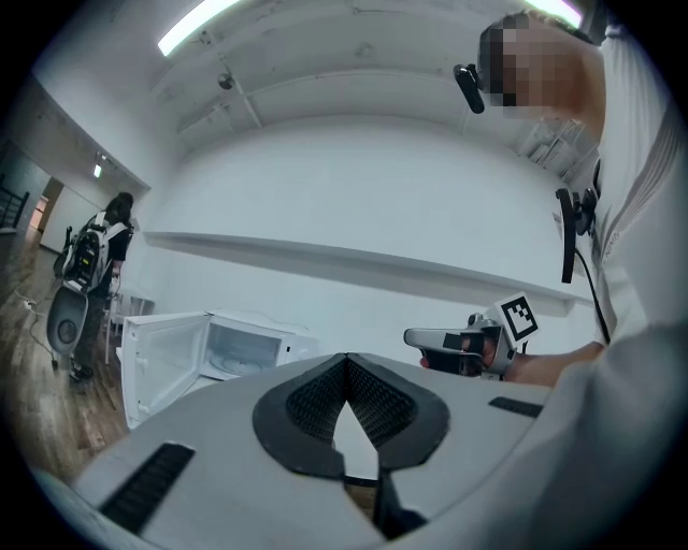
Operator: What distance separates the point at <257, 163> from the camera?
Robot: approximately 124.8 cm
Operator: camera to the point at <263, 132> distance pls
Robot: approximately 145.5 cm
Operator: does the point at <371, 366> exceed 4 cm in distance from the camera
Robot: yep
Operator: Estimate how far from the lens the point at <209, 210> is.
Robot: approximately 116.9 cm
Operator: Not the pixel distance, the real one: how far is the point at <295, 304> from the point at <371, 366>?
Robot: approximately 97.4 cm
